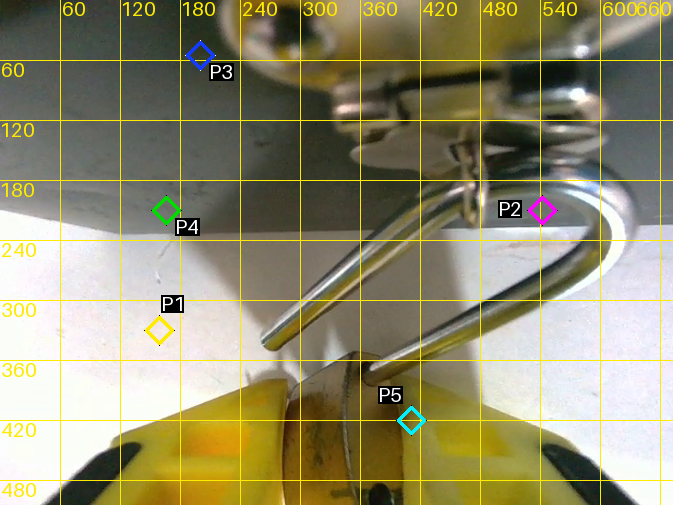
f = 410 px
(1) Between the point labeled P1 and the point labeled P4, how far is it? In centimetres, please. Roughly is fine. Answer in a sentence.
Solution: A string stretched from the point labeled P4 to the point labeled P1 would measure 4 cm.
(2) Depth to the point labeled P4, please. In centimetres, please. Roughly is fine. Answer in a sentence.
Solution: The point labeled P4 is at a depth of 10 cm.
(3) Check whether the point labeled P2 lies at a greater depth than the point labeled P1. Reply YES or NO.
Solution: NO
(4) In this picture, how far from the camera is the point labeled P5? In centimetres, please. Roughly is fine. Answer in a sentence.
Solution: The camera sees the point labeled P5 at a depth of 7 cm.
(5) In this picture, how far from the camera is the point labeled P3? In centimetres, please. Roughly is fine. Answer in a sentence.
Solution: The point labeled P3 is at a depth of 4 cm.
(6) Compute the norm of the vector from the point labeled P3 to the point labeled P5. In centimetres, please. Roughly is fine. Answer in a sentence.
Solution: The point labeled P3 and the point labeled P5 sit about 6 cm from each other.
